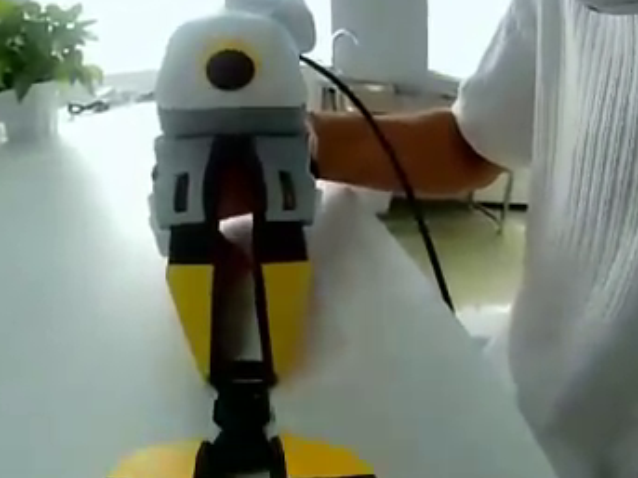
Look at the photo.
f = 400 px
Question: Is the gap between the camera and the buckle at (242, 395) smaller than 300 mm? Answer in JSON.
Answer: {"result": true}

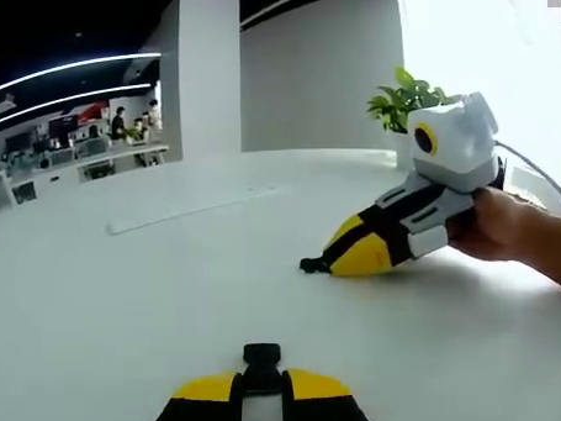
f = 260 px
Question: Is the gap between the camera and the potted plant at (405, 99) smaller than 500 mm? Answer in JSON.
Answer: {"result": false}

